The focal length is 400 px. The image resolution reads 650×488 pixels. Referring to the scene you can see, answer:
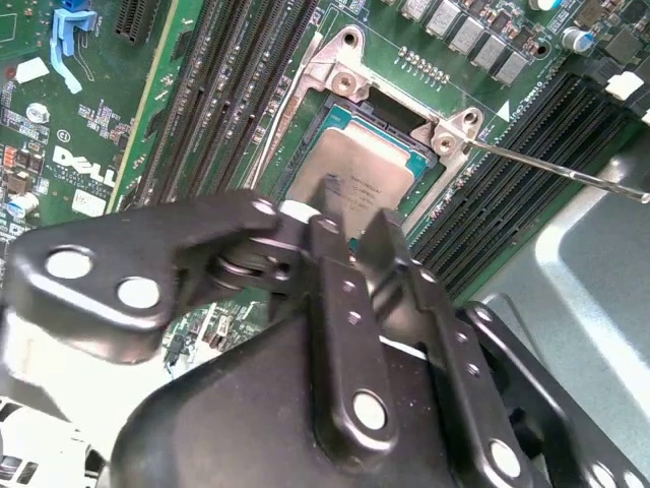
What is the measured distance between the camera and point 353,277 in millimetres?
95

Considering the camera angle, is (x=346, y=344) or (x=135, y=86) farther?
(x=135, y=86)

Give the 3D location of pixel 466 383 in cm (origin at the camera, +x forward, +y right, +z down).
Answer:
(8.1, 2.9, 2.9)

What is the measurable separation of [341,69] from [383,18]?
0.86 inches

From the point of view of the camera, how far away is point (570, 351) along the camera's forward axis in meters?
0.15

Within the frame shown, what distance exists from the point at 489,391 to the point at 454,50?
118 millimetres

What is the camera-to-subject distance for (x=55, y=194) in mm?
177

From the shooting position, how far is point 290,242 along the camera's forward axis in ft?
0.35

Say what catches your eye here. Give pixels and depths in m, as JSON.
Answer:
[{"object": "cpu", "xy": [355, 168], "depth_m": 0.161}, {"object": "thin metal lever", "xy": [548, 168], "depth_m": 0.121}]

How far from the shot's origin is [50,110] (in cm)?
15.6

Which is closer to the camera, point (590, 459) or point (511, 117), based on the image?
point (590, 459)

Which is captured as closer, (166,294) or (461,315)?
(166,294)

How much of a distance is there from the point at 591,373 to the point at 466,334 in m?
0.07

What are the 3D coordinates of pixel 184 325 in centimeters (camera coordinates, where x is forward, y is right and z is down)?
(22.2, -7.7, 4.7)

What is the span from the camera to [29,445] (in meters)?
0.22

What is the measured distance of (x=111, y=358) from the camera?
6.2 cm

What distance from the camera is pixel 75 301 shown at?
0.191ft

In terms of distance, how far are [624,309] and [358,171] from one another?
0.11 m
